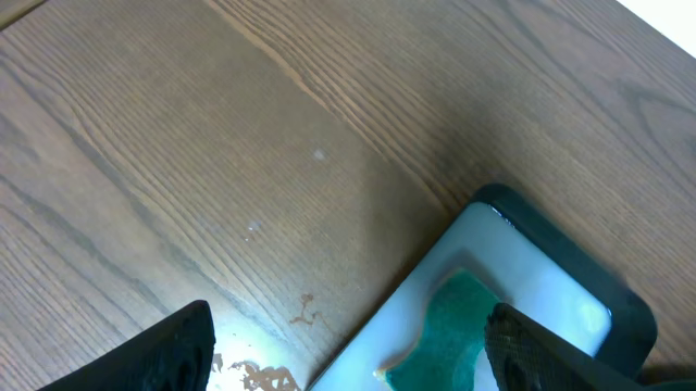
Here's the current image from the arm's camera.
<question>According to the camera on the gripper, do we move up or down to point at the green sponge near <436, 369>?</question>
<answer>Down</answer>
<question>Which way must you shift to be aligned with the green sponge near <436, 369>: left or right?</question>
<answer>Right</answer>
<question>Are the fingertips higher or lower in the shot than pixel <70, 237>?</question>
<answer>Lower</answer>
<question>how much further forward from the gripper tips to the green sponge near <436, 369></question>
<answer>Approx. 13.1 centimeters</answer>
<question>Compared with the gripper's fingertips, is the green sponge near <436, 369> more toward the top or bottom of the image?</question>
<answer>Bottom</answer>
